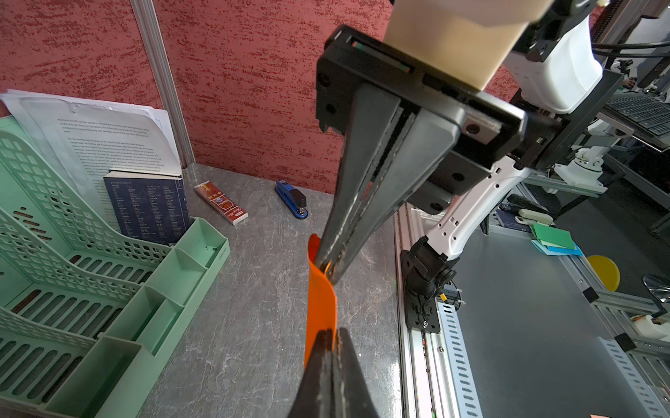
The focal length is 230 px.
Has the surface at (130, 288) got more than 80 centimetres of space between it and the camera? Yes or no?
No.
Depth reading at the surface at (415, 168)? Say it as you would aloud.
Ten centimetres.
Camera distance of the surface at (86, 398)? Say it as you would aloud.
Thirty-three centimetres.
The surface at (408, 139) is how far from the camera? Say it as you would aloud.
Ten centimetres.
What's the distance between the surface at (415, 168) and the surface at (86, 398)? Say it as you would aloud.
Fifty-three centimetres.
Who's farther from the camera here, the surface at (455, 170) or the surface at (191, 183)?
The surface at (191, 183).
